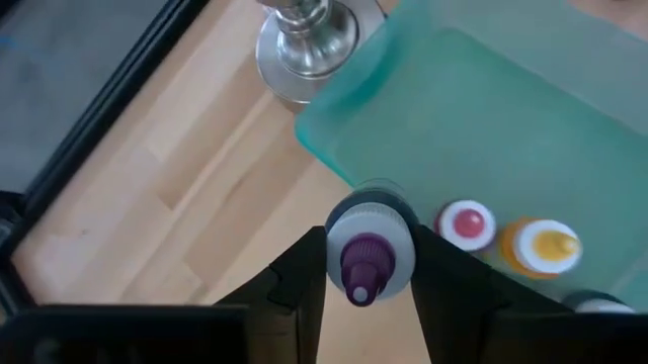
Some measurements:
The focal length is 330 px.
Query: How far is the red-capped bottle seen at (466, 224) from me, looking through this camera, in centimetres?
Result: 17.8
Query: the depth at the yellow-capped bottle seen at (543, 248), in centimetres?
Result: 16.8
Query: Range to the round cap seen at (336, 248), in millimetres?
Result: 92
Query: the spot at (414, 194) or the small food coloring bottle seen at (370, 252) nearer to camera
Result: small food coloring bottle seen at (370, 252)
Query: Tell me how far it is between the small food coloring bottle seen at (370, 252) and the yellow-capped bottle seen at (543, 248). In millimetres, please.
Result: 131
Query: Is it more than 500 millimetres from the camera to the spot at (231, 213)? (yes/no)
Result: no
